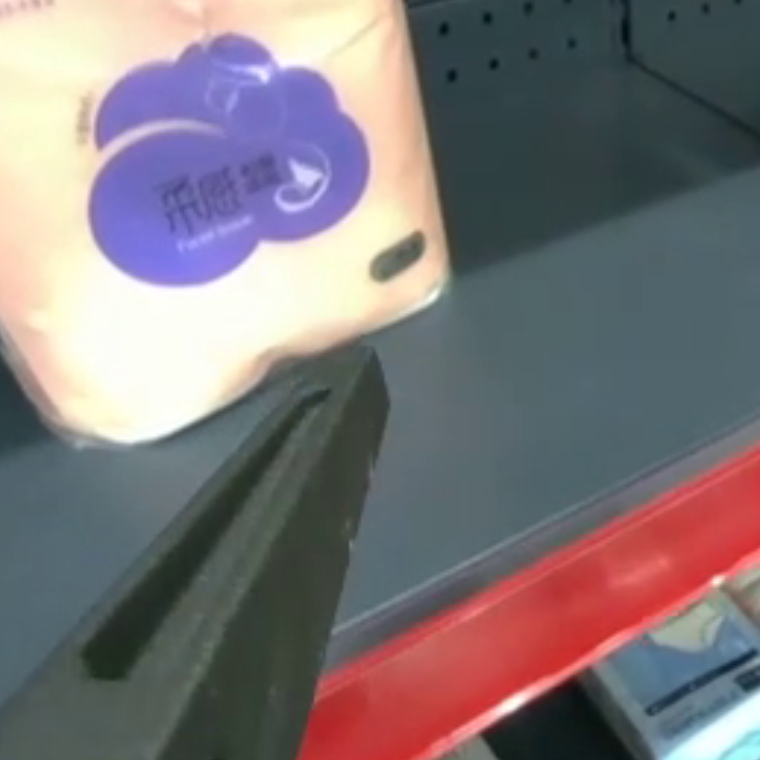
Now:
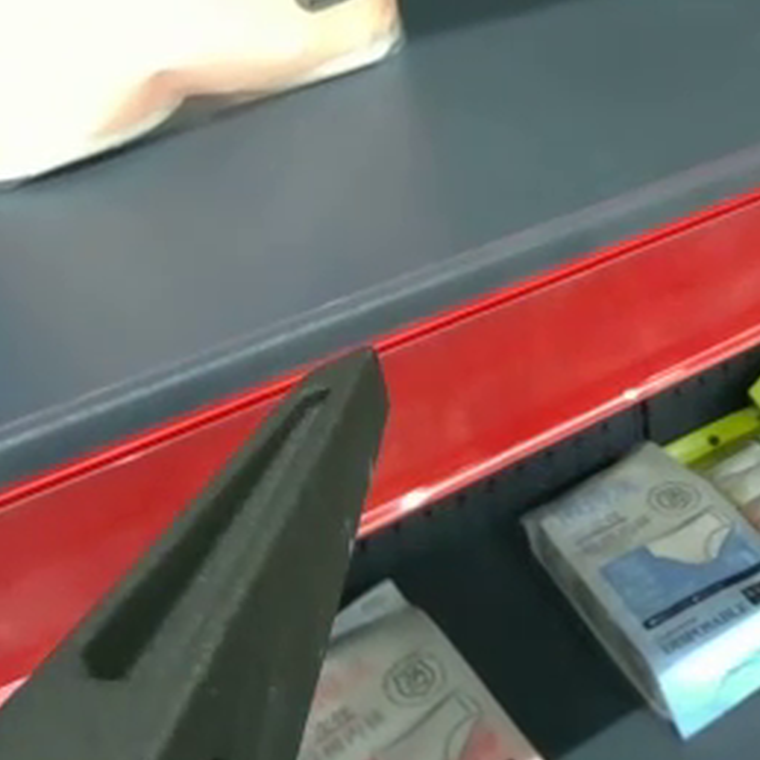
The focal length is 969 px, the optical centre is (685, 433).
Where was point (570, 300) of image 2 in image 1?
[599, 559]
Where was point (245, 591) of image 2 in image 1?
on the gripper
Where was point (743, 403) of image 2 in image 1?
hidden
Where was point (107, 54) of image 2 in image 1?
[224, 341]
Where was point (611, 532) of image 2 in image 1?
hidden
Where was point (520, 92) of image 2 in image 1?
[553, 345]
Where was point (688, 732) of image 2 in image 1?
out of view
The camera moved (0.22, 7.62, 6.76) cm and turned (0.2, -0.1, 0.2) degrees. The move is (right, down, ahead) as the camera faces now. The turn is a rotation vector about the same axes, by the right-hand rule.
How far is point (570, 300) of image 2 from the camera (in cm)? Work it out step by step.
In image 1: (599, 559)
Lens distortion: small
Corrected for the turn = (599, 559) rotated by (-0.2, 0.1, -0.2) degrees = (601, 563)
Parallax in y = 563 − 300 = 263 px
Pixels from centre = 563 − 433 = 130 px
Depth = (focal length × move down − pixels from centre × move ahead) / parallax = (969 × 7.62 − 130 × 6.76) / 263 = (7383.78 − 878.8) / 263 = 6504.98 / 263 = 24.7 cm
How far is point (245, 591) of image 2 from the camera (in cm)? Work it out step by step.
In image 1: it moves with the camera, so can't triangulate
Depth ≈ 9.0 cm
